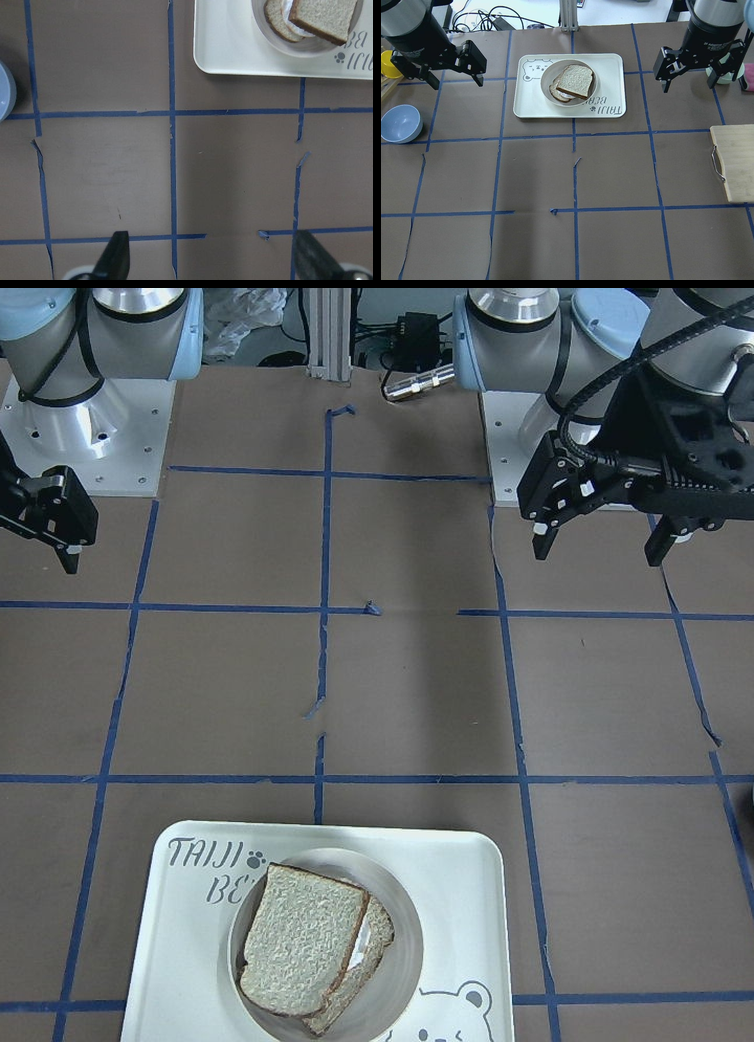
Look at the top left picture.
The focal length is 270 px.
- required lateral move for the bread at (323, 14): right
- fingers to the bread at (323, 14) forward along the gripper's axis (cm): 30
